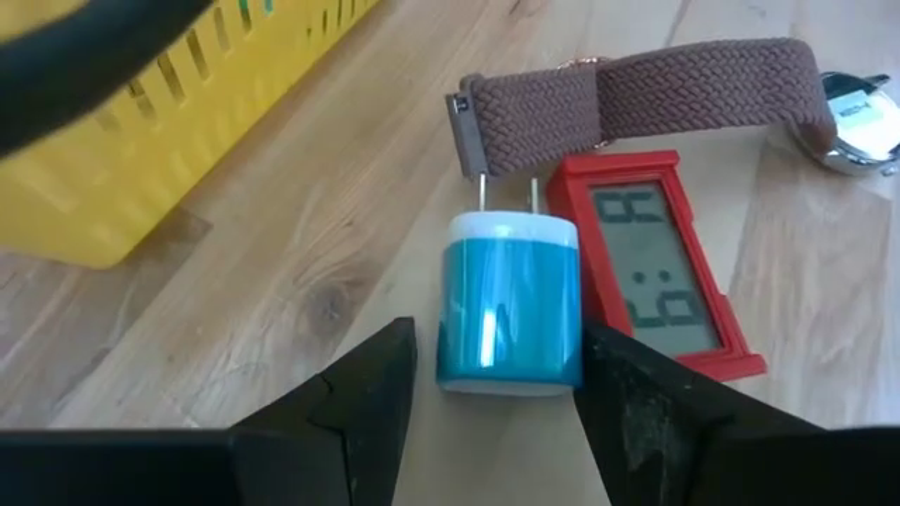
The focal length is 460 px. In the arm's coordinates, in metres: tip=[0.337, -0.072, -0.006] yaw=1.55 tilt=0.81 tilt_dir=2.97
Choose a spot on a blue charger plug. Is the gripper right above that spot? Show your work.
Blue charger plug: at (509, 304)
Going straight down, the gripper lands at: (495, 337)
Error right in the picture: about -0.003 m
Error up in the picture: about 0.000 m
Picture right, in the arm's axes = (cos(yaw), sin(yaw)) = (cos(1.55), sin(1.55)) = (0.021, 1.000)
Picture up, in the arm's axes = (-sin(yaw), cos(yaw)) = (-1.000, 0.021)
Move = error right * picture right + error up * picture up = -0.003 * (0.021, 1.000) + 0.000 * (-1.000, 0.021) = (0.000, -0.003) m
Target = tip + move = (0.337, -0.072) + (0.000, -0.003) = (0.337, -0.075) m
Length of the move = sqrt(0.000^2 + (-0.003)^2) = 0.003 m
Lined up (within 0.02 m)? 0.003 < 0.02, so yes
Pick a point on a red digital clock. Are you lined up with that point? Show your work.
Red digital clock: at (654, 267)
Going straight down, the gripper lands at: (495, 337)
Error right in the picture: about 0.041 m
Error up in the picture: about 0.018 m
Picture right, in the arm's axes = (cos(yaw), sin(yaw)) = (cos(1.55), sin(1.55)) = (0.021, 1.000)
Picture up, in the arm's axes = (-sin(yaw), cos(yaw)) = (-1.000, 0.021)
Move = error right * picture right + error up * picture up = 0.041 * (0.021, 1.000) + 0.018 * (-1.000, 0.021) = (-0.017, 0.041) m
Target = tip + move = (0.337, -0.072) + (-0.017, 0.041) = (0.320, -0.031) m
Length of the move = sqrt((-0.017)^2 + 0.041^2) = 0.044 m
Lined up (within 0.02 m)? 0.044 >= 0.02, so no
